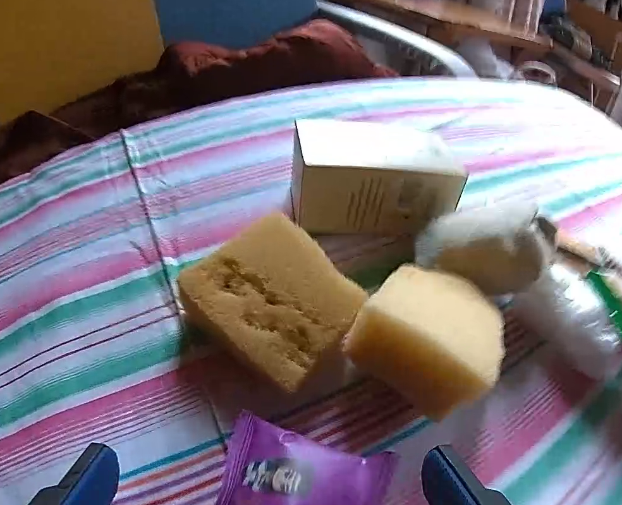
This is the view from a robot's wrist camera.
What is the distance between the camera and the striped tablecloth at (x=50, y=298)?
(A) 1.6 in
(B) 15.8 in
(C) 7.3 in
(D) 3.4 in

(C) 7.3 in

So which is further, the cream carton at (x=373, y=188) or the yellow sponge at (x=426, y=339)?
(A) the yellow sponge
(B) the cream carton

(B) the cream carton

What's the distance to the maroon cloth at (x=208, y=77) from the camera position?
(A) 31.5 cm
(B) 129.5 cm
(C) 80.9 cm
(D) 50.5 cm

(D) 50.5 cm

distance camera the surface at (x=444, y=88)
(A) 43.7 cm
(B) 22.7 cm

(A) 43.7 cm

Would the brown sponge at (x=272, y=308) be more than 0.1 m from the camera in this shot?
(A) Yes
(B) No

(A) Yes

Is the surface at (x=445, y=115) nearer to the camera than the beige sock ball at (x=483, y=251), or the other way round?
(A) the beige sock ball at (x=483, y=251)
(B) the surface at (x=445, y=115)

(A) the beige sock ball at (x=483, y=251)

